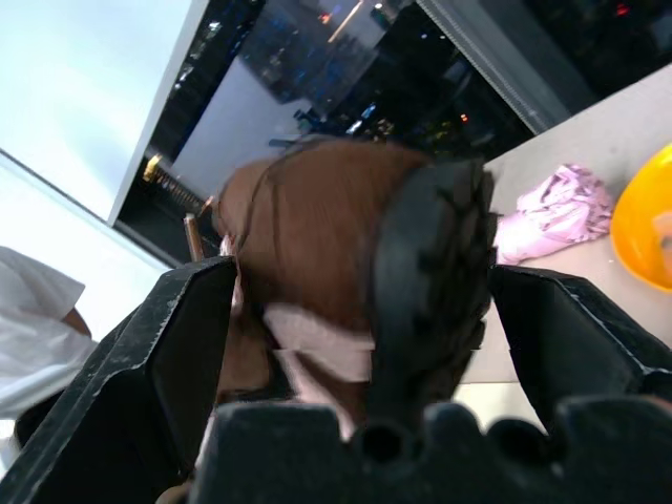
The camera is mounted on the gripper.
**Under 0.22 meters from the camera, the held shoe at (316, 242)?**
Yes

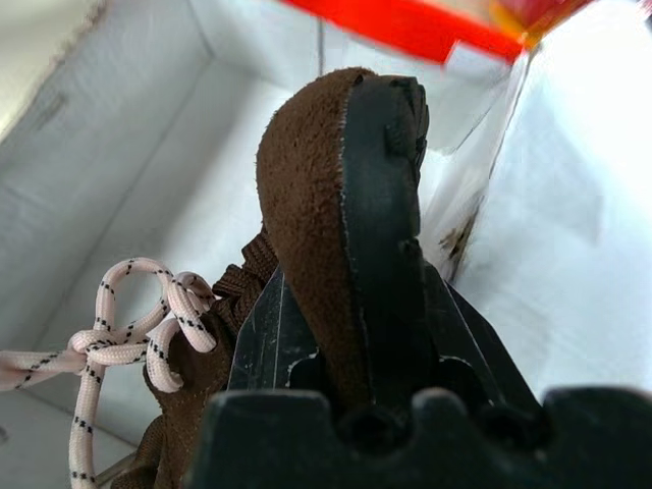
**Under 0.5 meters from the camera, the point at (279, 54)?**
Yes

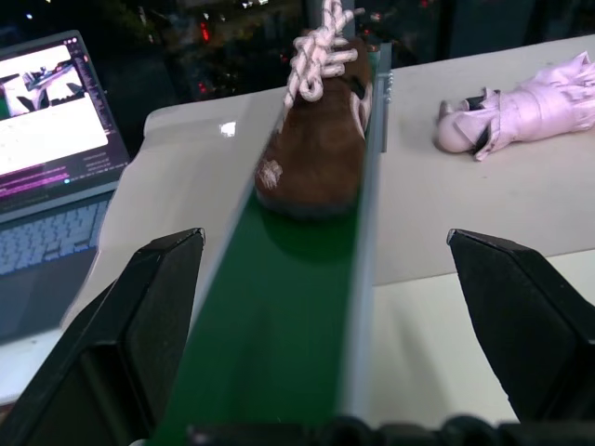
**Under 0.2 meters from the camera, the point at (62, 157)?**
No

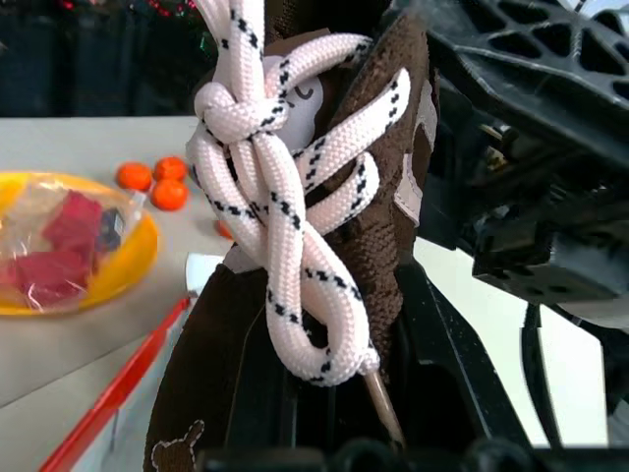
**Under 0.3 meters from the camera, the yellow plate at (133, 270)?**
No

